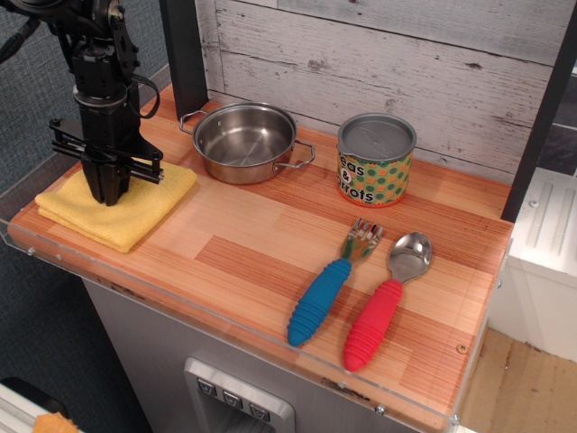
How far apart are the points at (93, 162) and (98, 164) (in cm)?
0.6
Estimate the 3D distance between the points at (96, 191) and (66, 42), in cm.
13.7
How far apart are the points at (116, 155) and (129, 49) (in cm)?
9.2
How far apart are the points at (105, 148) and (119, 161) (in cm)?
1.7
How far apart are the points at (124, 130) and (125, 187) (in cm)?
6.4
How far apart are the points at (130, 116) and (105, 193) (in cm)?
8.3
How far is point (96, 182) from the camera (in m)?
0.48
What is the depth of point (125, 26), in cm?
40.3
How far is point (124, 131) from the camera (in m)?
0.46
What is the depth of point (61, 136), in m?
0.48
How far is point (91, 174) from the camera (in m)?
0.47
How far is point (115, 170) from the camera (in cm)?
46.2
